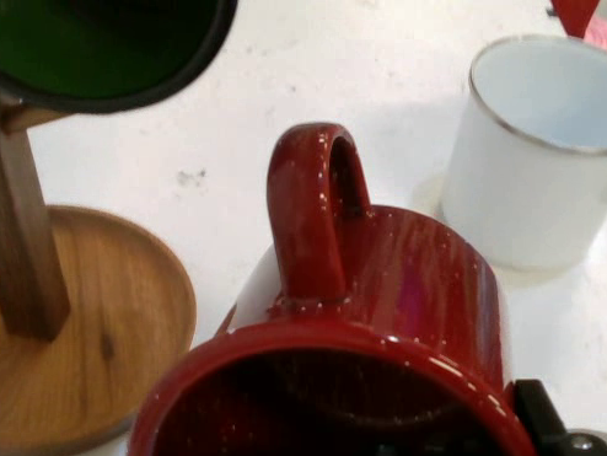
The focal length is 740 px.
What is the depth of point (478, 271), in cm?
18.3
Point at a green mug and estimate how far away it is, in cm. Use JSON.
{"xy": [75, 55], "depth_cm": 22.0}
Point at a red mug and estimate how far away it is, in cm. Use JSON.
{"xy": [359, 334], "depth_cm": 12.8}
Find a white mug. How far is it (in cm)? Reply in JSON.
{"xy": [562, 117], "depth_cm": 45.7}
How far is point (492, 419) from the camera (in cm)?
13.4
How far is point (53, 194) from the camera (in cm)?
43.8
